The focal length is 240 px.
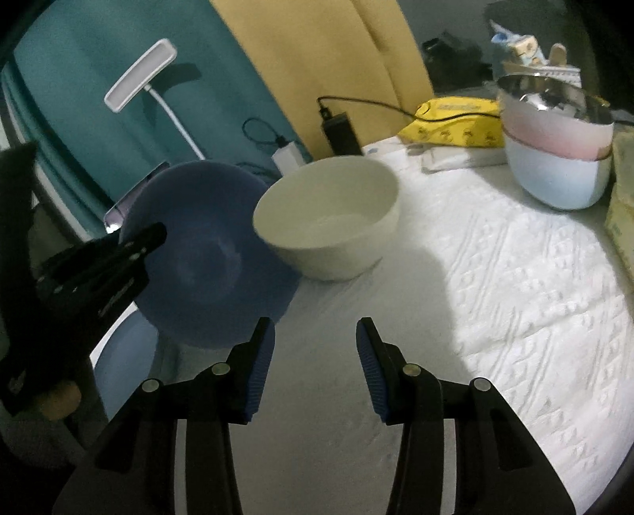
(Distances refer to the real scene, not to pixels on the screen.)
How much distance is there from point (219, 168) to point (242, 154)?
221 mm

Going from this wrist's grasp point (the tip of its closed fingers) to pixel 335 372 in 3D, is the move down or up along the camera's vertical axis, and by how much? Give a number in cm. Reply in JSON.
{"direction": "down", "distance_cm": 4.0}

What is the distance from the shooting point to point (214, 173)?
20.1 cm

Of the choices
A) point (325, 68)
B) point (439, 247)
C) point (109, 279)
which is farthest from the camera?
point (325, 68)

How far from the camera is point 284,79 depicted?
0.275m

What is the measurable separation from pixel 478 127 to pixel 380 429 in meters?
0.300

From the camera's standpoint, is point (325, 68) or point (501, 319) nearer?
point (501, 319)

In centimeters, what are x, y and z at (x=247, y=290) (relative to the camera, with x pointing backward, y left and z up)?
(-21.7, 6.1, -2.9)

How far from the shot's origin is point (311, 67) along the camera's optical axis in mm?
257

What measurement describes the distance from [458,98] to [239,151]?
0.360 m

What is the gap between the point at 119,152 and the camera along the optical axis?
1.330 feet

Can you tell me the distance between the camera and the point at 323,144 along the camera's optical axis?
0.356 meters

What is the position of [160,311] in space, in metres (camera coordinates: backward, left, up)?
(-0.163, 0.121, -0.042)

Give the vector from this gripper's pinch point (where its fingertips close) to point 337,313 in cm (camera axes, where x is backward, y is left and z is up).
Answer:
(-5.8, -1.8, -0.6)

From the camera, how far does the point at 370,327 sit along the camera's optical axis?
10.3cm

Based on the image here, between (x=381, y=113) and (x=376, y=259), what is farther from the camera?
(x=381, y=113)

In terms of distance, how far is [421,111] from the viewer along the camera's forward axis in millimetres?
258

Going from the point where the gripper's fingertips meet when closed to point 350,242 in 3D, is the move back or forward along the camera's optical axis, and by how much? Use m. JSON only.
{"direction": "forward", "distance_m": 0.030}

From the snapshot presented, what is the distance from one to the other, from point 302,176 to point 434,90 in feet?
1.615

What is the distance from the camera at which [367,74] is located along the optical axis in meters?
0.255

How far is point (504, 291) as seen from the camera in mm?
128

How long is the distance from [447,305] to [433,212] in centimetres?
10.5

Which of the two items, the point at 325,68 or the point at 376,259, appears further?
the point at 325,68

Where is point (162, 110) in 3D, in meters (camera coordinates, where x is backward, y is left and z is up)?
(-0.315, 0.271, 0.266)

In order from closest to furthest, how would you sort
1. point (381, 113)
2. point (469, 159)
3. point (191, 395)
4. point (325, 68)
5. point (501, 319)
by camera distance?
point (191, 395), point (501, 319), point (469, 159), point (325, 68), point (381, 113)

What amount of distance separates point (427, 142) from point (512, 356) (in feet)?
0.863

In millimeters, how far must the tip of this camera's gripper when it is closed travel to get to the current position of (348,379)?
49
